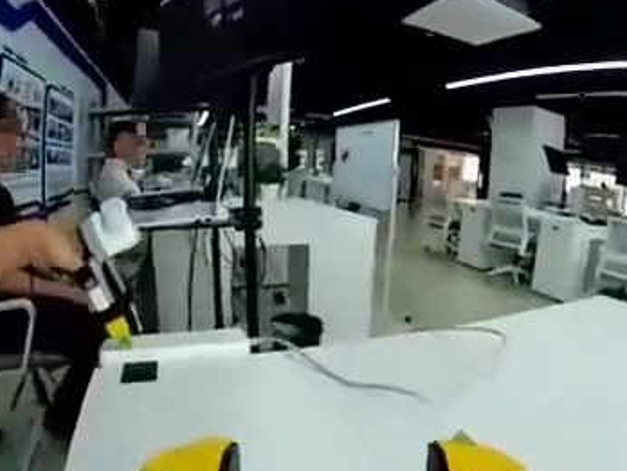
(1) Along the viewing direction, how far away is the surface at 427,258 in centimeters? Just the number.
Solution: 449
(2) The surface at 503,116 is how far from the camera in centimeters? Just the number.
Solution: 526
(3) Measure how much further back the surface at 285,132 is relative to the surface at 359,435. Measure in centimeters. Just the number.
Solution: 299
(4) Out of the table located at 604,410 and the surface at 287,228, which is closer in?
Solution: table located at 604,410
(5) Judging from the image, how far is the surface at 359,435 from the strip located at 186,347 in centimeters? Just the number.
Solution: 28
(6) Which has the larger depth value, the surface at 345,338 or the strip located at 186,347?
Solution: surface at 345,338
